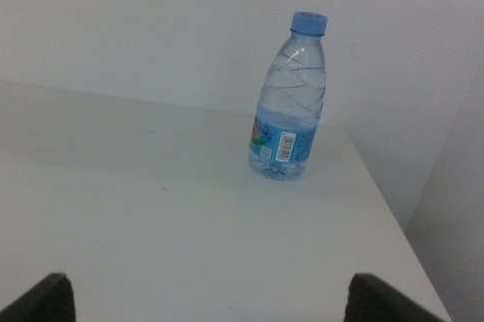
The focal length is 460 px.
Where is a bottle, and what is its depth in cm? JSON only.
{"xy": [291, 99], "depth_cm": 44.6}
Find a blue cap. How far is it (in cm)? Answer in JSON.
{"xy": [308, 21], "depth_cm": 42.1}
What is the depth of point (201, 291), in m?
0.335
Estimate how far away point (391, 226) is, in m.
0.442
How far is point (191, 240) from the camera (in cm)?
38.5
